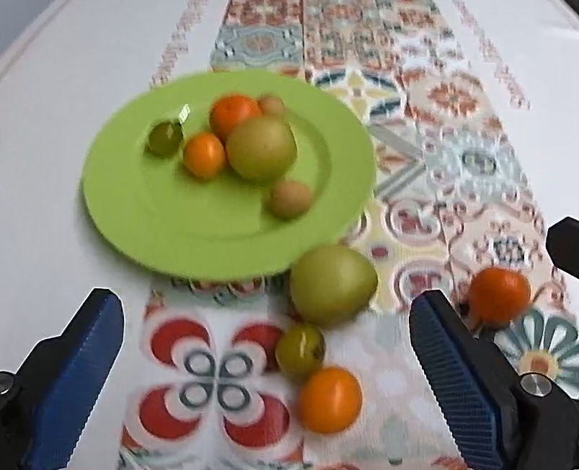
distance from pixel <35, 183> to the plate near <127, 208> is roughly 10.4 centimeters
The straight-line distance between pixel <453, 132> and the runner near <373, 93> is 8.6 centimeters.
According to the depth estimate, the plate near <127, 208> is 29.3 centimeters from the camera.
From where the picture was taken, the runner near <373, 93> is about 39.9 centimeters away.
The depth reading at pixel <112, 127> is 33.3 centimeters.
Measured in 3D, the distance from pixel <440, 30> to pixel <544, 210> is 29.2 centimeters.
